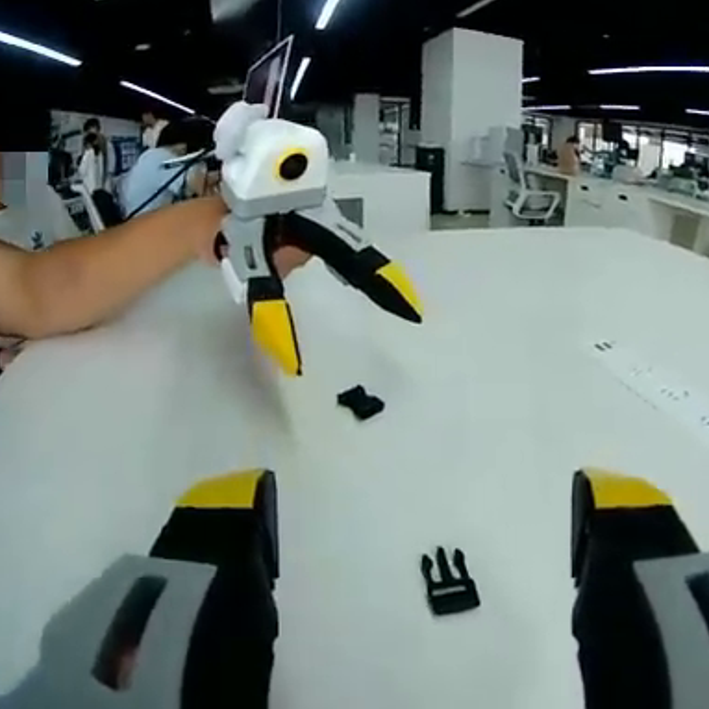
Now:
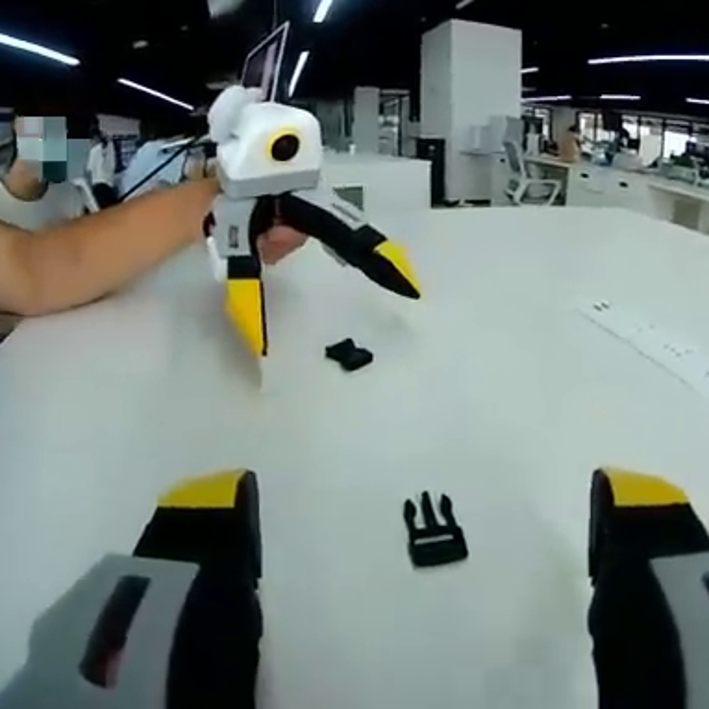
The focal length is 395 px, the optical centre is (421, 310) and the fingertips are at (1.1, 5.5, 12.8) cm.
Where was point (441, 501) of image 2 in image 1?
[454, 555]
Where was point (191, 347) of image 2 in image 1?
[198, 370]
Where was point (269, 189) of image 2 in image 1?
[276, 208]
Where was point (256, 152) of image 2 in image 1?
[264, 171]
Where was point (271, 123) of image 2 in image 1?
[279, 141]
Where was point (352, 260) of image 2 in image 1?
[354, 281]
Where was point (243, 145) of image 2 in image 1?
[252, 164]
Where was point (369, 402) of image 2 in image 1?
[381, 449]
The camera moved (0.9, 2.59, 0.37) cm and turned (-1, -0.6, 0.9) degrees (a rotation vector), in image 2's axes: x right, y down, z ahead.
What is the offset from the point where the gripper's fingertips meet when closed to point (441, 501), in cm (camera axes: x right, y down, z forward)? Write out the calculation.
Match in image 1: (454, 555)
Lens distortion: too large to triangulate
Estimated depth ≈ 14.4 cm
Right of the camera ≈ 0.8 cm
Down from the camera ≈ 7.6 cm
Offset = (right, down, depth) - fingertips = (0.8, 7.6, 14.4) - (1.1, 5.5, 12.8) = (-0.3, 2.1, 1.6) cm
Between the fingers? no
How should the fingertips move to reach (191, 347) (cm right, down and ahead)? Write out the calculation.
Match in image 1: (198, 370)
Lens distortion: too large to triangulate
Estimated depth ≈ 25.6 cm
Right of the camera ≈ -17.1 cm
Down from the camera ≈ 2.7 cm
Offset = (right, down, depth) - fingertips = (-17.1, 2.7, 25.6) - (1.1, 5.5, 12.8) = (-18.2, -2.8, 12.8) cm
Between the fingers? no
